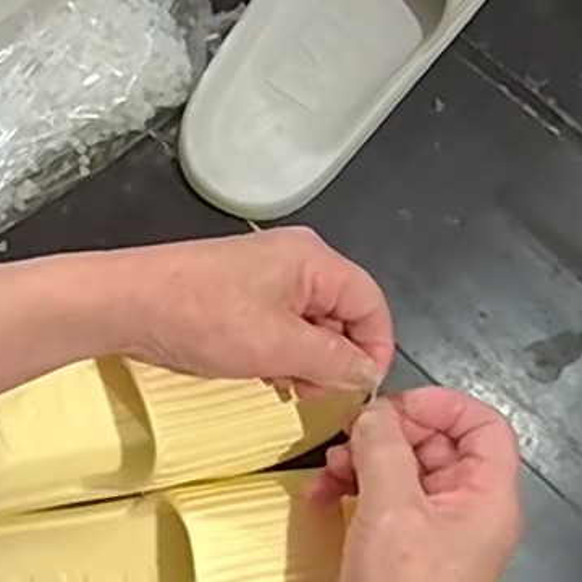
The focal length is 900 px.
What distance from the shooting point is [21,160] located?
1.346 ft

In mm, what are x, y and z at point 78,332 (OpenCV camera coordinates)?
(-81, 16, 339)

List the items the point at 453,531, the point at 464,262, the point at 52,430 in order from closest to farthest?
1. the point at 453,531
2. the point at 52,430
3. the point at 464,262

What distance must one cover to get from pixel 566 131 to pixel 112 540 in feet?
1.026

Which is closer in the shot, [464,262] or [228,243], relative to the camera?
[228,243]

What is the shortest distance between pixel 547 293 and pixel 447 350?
60mm

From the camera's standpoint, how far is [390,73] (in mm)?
460

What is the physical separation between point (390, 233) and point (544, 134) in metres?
0.098

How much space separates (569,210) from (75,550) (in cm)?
30.2

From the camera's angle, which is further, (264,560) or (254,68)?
(254,68)

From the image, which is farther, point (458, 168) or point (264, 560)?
point (458, 168)

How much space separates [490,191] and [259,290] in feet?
0.617

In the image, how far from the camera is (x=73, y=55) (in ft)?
1.377

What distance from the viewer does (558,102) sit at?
19.38 inches

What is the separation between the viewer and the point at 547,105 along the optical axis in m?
0.490

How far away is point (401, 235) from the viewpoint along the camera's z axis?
47.6 cm

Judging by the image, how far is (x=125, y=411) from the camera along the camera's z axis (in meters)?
0.427

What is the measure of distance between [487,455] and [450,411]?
0.023m

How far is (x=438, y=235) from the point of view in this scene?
18.80 inches

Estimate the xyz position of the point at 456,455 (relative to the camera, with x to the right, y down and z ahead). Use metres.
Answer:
(0.067, 0.066, 0.372)

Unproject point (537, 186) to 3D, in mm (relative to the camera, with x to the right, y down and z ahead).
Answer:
(129, -55, 483)

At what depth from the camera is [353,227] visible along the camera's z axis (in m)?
0.471

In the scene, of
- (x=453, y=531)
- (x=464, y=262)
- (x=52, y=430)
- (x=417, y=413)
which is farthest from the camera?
(x=464, y=262)
